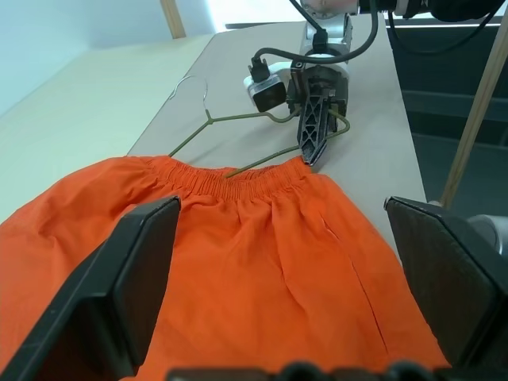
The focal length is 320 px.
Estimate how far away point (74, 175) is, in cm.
36.7
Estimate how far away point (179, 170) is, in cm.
37.3
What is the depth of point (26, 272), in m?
0.319
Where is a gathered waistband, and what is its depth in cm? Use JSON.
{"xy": [252, 182], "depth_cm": 34.6}
